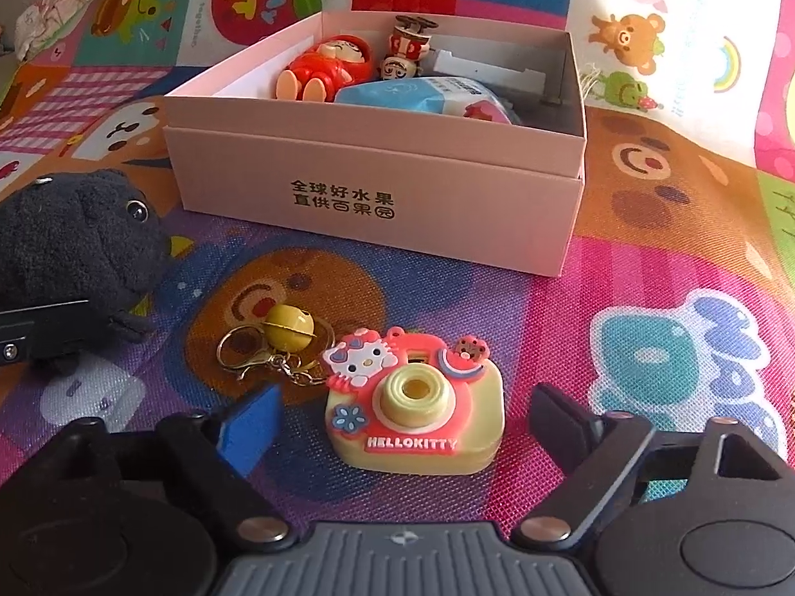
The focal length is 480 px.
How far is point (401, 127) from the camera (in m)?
0.179
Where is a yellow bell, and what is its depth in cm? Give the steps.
Pixel: (288, 329)
Opposite edges: (265, 318), (311, 340)
Span in the image = √((311 - 265)² + (340 - 318)²) = 51 px
Real span ≈ 1.9 cm
Depth = focal length · real span / span in the image = 480 · 1.9 / 51 = 17.9 cm
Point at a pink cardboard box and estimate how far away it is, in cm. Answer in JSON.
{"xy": [474, 190], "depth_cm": 18.7}
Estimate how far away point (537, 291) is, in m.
0.201
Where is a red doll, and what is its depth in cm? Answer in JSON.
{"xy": [342, 60], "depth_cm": 31.0}
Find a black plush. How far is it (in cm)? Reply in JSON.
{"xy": [67, 237], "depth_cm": 14.0}
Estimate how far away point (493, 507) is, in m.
0.132
